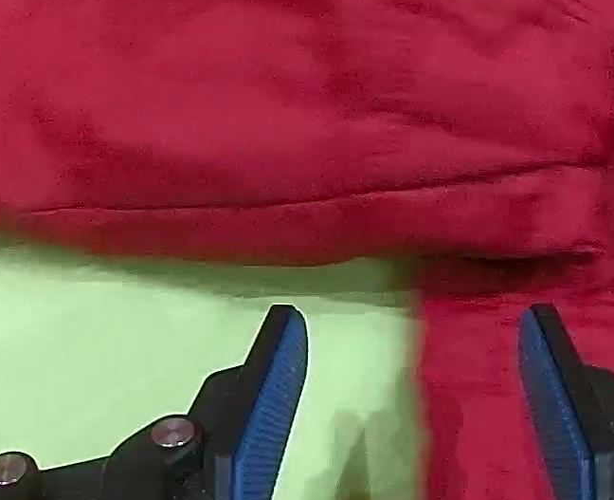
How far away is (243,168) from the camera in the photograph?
137 millimetres

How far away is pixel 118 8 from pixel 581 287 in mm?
154

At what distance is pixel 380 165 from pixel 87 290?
0.297ft

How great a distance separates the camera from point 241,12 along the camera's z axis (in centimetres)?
13.6

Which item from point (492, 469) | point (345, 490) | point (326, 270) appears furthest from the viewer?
point (326, 270)

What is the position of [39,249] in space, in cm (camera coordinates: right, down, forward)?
(-8.0, 0.2, 16.3)

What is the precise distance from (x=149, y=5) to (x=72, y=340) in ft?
0.303

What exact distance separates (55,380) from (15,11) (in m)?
0.106

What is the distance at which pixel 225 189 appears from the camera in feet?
0.454

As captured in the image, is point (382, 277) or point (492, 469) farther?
point (382, 277)

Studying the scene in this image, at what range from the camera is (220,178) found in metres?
0.138

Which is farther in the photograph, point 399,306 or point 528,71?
point 399,306

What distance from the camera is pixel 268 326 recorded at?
0.373ft

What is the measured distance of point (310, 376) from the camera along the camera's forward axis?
164 millimetres

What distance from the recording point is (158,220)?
0.142 m

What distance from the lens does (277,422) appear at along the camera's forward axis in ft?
0.327

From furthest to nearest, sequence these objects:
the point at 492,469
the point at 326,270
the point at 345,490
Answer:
the point at 326,270 > the point at 345,490 > the point at 492,469

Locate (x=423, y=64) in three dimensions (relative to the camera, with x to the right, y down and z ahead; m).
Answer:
(0.027, -0.044, 0.134)

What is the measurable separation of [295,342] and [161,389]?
57 mm

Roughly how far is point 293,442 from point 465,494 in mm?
49

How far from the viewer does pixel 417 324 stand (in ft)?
0.573

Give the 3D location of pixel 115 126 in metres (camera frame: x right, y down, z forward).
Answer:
(-0.048, -0.029, 0.138)

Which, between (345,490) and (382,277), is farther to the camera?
(382,277)
